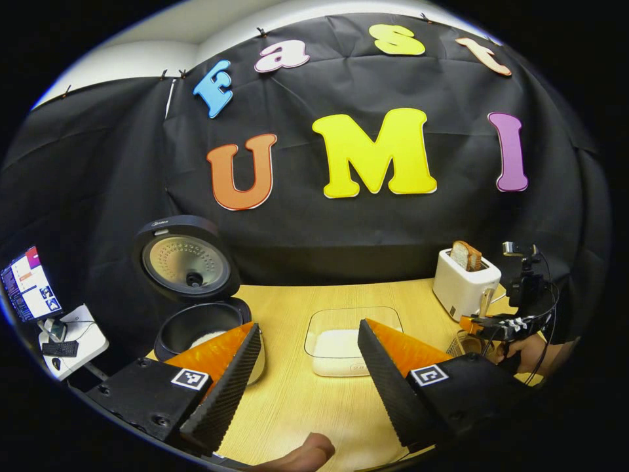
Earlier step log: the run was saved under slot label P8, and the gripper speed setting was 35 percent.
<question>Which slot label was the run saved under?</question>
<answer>Slot label P8</answer>
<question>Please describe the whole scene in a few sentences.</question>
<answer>Two black and orange gripper fingers with square markers reach over a light wooden table holding an open dark rice cooker, a clear container and a white toaster with bread in it. Behind the table hangs a black cloth with colourful letters spelling "Fast UMI". A screen and a small white table are at the left, and part of a hand shows at the bottom edge.</answer>
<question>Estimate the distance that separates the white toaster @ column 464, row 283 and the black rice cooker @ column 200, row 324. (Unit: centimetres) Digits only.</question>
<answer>63.1</answer>
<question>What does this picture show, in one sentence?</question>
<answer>A fisheye view past two gripper jaws shows a wooden table with an open rice cooker, a clear container and a toaster, in front of a black cloth with colourful letters on it.</answer>
